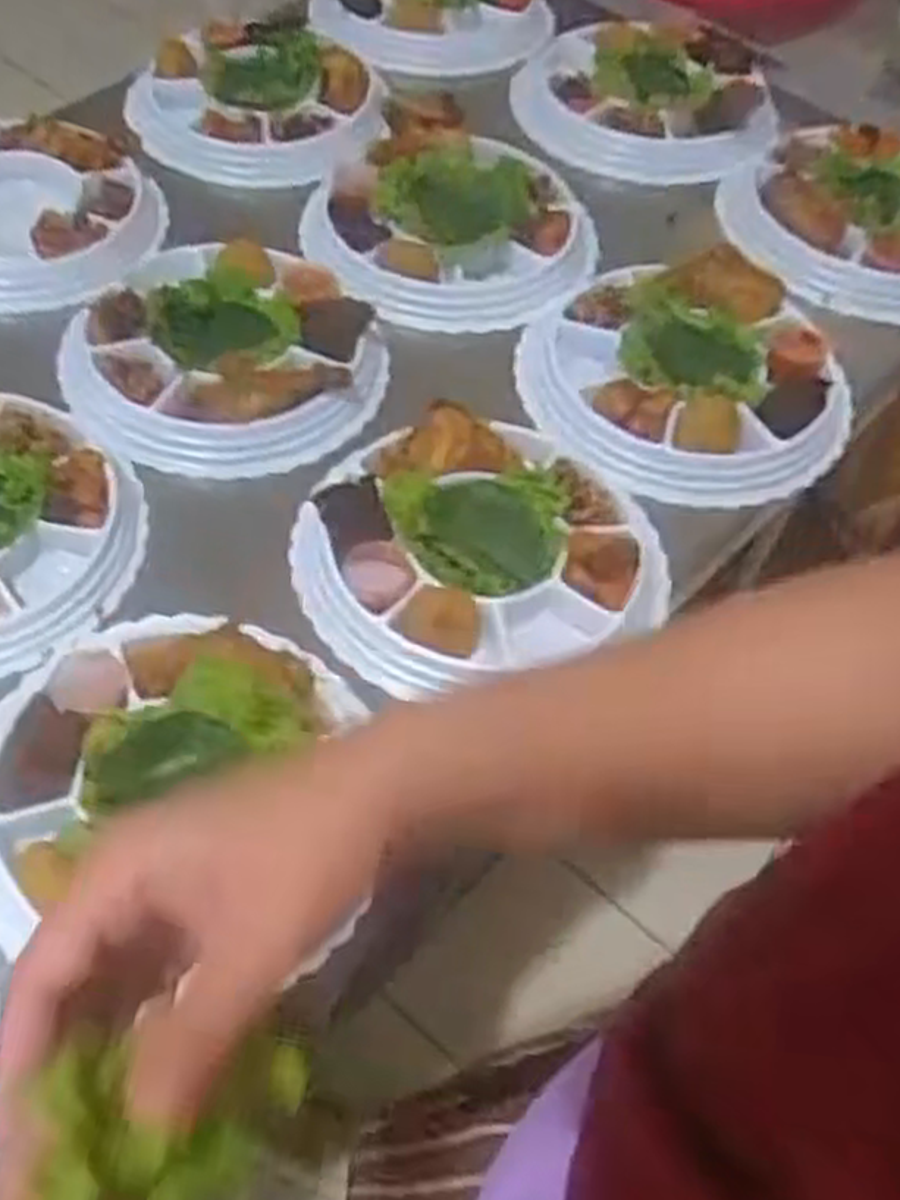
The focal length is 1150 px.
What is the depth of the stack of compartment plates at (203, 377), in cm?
81.1
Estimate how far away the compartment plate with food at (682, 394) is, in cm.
80.3
